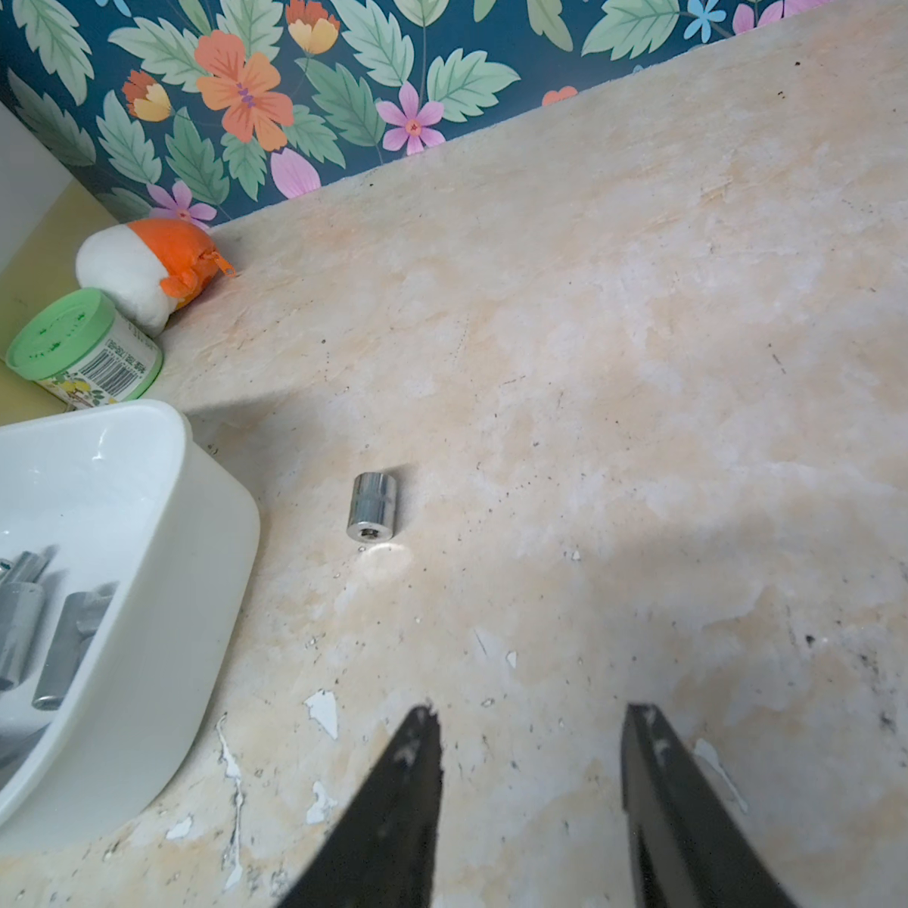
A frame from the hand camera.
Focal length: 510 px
Which way should someone move the green-lidded jar so it appears centred left-to-right in the photo, with the camera unchanged?
right

Is the gap between the gripper fingertips and the white-and-orange plush toy larger than 30 inches, measured in a straight line?
nope

